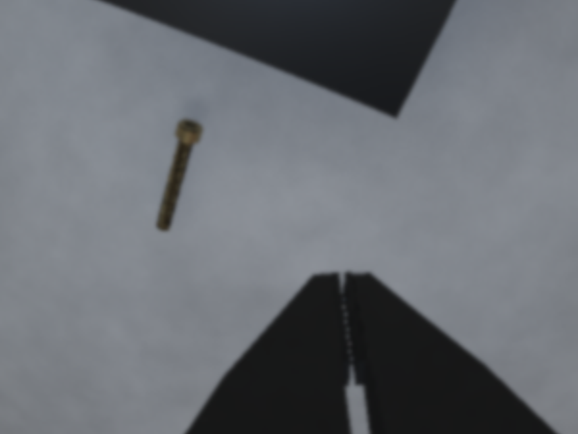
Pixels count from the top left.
Question: Of the surface at (255, 288) and the bolt at (178, 170), which is a longer way from the camera?
Answer: The surface at (255, 288)

Question: The bolt at (178, 170) to the surface at (112, 332), how far?
Answer: 86 millimetres

Question: Give me the depth of the surface at (131, 174).
Answer: 156 millimetres

Question: Please determine how far apart the surface at (255, 288) and the surface at (131, 174) are.
Answer: 57 millimetres

